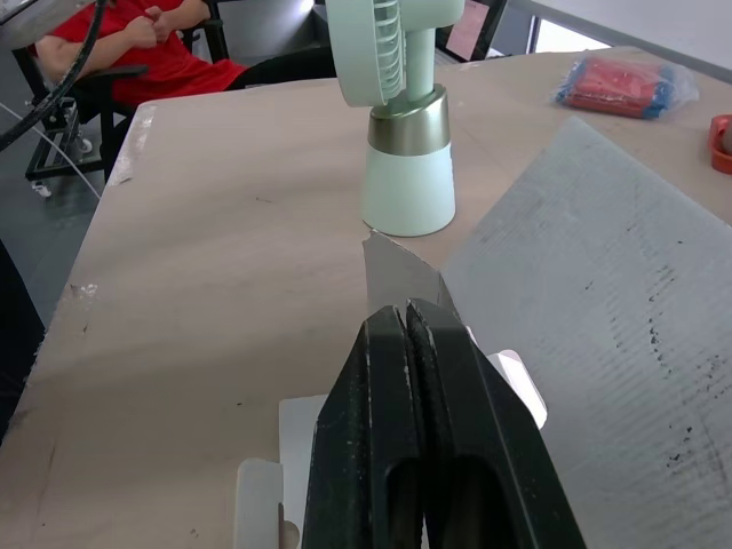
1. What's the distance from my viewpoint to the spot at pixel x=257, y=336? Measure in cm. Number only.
28.4
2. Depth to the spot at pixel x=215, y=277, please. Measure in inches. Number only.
13.0
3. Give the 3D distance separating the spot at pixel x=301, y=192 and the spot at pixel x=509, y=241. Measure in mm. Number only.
281
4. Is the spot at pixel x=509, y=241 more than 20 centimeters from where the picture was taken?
no
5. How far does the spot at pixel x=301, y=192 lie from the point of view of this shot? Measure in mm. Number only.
418
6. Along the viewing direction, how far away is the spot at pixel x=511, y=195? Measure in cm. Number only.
17.9
